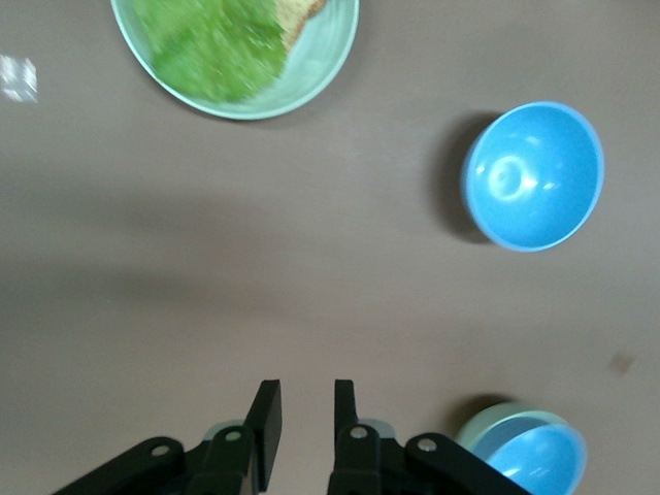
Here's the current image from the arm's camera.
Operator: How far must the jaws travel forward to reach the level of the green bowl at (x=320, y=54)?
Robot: approx. 8.2 in
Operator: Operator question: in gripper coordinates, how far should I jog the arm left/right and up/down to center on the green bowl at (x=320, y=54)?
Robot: left 0.1 in; up 8.7 in
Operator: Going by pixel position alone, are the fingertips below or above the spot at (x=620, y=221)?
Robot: below
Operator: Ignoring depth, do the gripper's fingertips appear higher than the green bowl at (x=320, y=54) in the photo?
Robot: no
